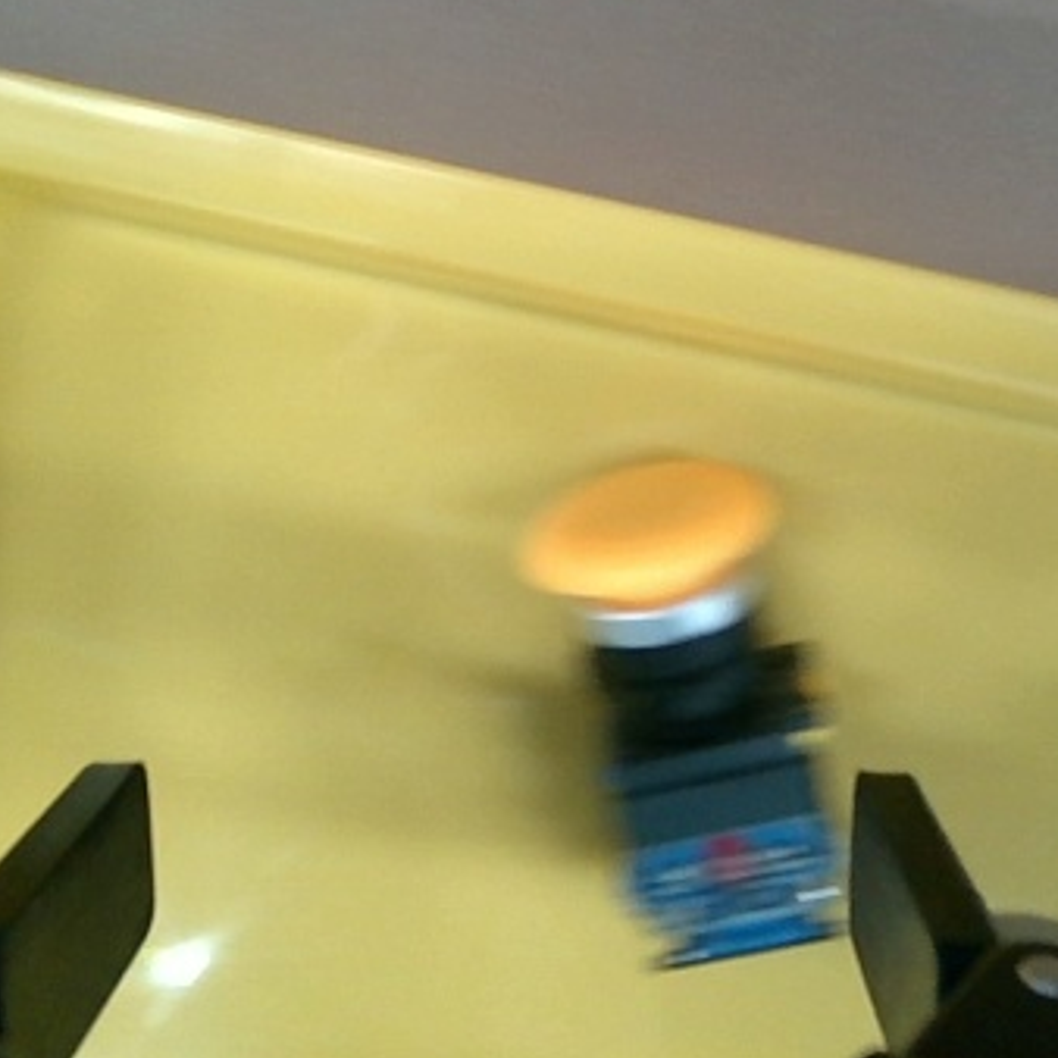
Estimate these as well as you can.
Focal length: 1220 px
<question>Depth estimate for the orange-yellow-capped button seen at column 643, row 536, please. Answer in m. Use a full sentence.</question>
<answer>Seen from the camera, the orange-yellow-capped button seen at column 643, row 536 lies at a depth of 0.198 metres.</answer>
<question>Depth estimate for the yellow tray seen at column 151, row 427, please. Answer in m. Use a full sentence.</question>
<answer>Seen from the camera, the yellow tray seen at column 151, row 427 lies at a depth of 0.210 metres.</answer>
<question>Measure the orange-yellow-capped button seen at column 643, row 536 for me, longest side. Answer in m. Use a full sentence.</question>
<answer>End to end, the orange-yellow-capped button seen at column 643, row 536 spans about 0.045 metres.</answer>
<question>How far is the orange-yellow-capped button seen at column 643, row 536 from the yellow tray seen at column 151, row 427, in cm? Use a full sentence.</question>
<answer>The 3D distance between the orange-yellow-capped button seen at column 643, row 536 and the yellow tray seen at column 151, row 427 comes to 8.7 centimetres.</answer>
